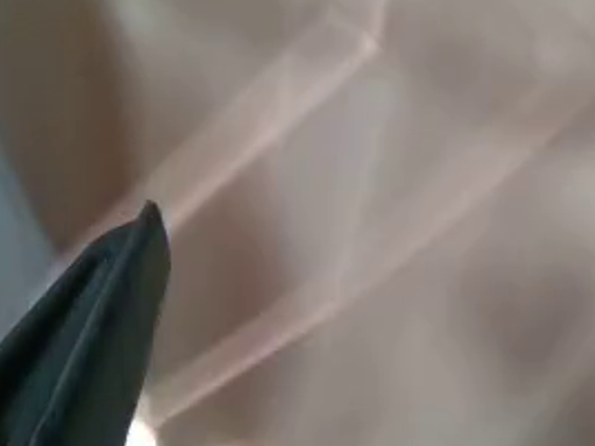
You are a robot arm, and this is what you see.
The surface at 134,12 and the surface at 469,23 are 8.7 inches apart.
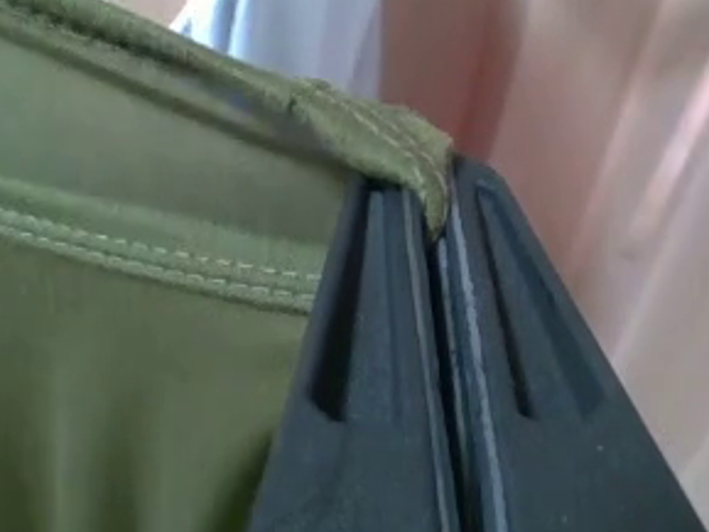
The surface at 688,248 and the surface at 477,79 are 8.9 inches apart.
